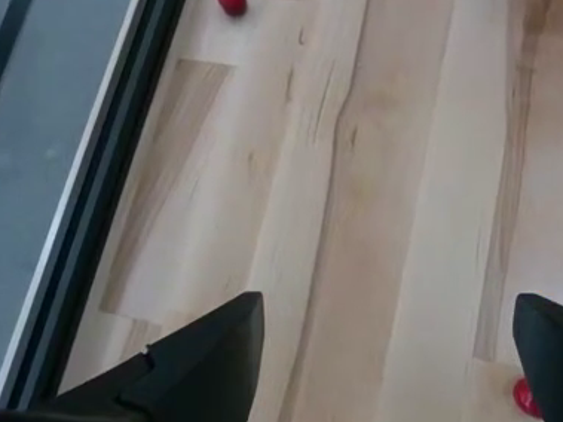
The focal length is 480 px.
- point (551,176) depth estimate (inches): 10.0
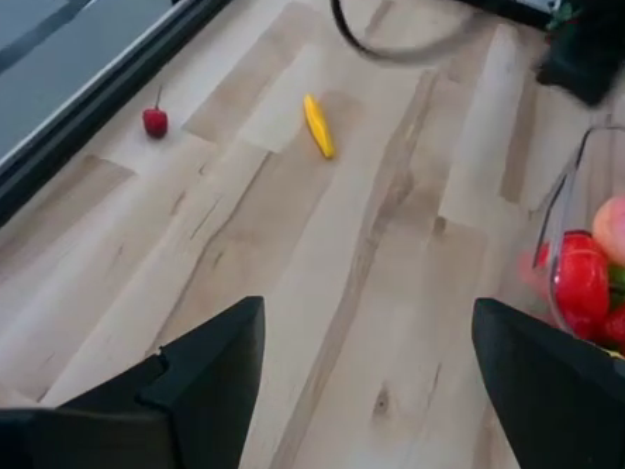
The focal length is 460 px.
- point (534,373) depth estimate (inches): 3.1
